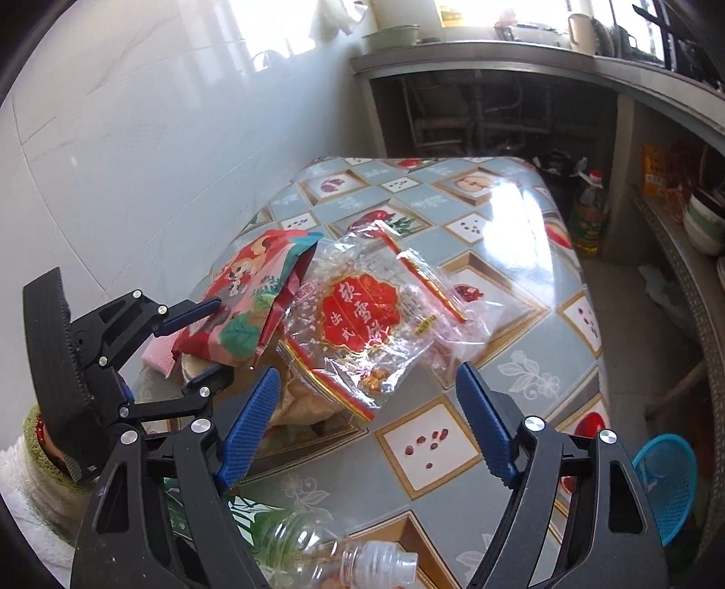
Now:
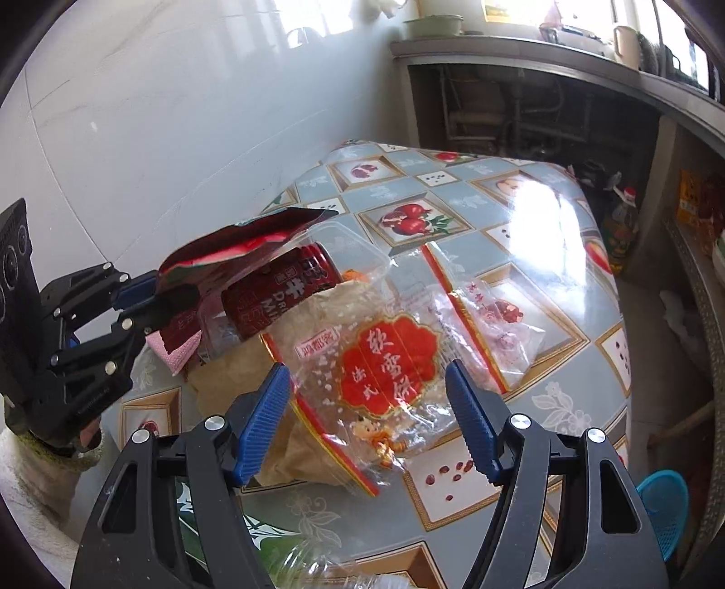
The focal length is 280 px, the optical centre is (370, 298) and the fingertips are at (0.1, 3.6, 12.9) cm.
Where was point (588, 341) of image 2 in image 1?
[549, 310]
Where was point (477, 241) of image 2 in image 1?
[438, 236]
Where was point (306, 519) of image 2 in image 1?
[299, 500]
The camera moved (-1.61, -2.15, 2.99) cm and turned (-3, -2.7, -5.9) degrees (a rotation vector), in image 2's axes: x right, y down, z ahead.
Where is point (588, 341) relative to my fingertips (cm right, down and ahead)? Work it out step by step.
Same point in image 1: (549, 310)
Lens distortion: too large to triangulate
Depth ~ 20.5 cm
Right of the camera ~ 20.9 cm
Down from the camera ~ 4.1 cm
From the fingertips = (right, down, depth) - fingertips = (20.9, 4.1, 20.5) - (0.1, 3.6, 12.9) = (20.8, 0.5, 7.6) cm
If I closed now, would that point be between the fingertips? no
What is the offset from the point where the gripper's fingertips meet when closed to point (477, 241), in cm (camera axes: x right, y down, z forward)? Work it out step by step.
Same point in image 1: (438, 236)
Lens distortion: too large to triangulate
Depth ~ 33.1 cm
Right of the camera ~ 13.6 cm
Down from the camera ~ -7.3 cm
From the fingertips = (right, down, depth) - fingertips = (13.6, -7.3, 33.1) - (0.1, 3.6, 12.9) = (13.5, -10.9, 20.2) cm
If I closed now, would that point be between the fingertips? no
